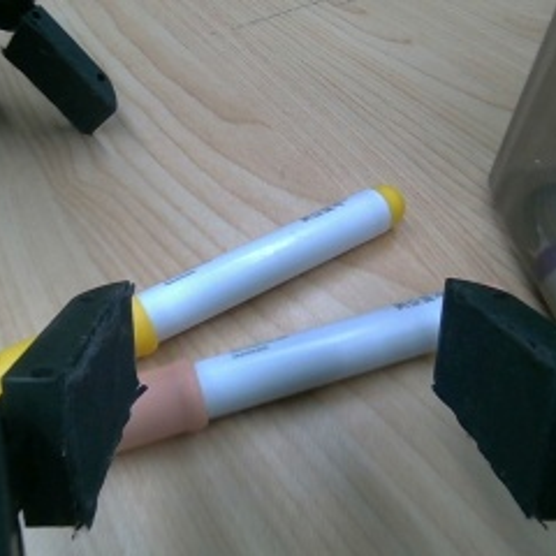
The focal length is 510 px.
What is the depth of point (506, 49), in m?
0.237
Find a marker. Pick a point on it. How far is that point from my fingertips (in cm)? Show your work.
Where the fingertips would meet: pixel (284, 307), depth ≈ 11.2 cm
Marker: pixel (200, 390), depth ≈ 11.9 cm
Forward = object depth − fingertip depth = 11.9 − 11.2 = 0.7 cm
Right of the fingertips ≈ -1.9 cm
Down from the fingertips ≈ 2.0 cm
Straight-line distance = √(forward² + right² + down²) = √(0.7² + (-1.9)² + 2.0²) = 2.8 cm
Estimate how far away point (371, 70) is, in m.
0.223
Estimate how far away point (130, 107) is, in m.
0.202
